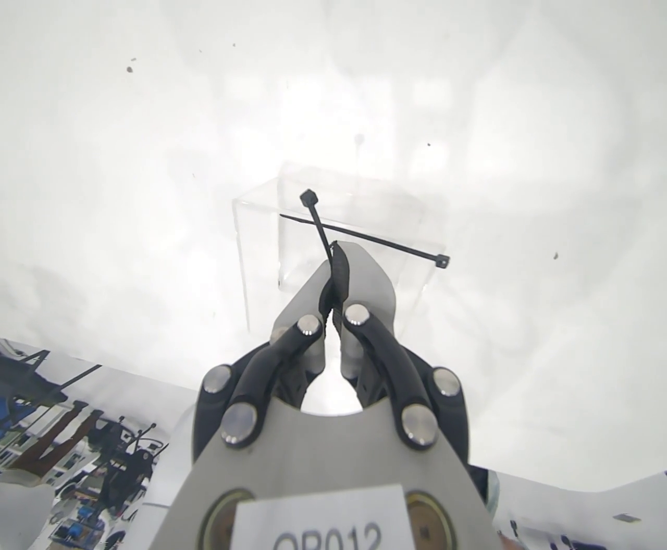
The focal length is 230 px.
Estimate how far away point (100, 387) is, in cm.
230.8
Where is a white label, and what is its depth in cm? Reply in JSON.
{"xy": [357, 518], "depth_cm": 4.5}
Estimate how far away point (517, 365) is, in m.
0.17
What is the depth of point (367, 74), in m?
0.10
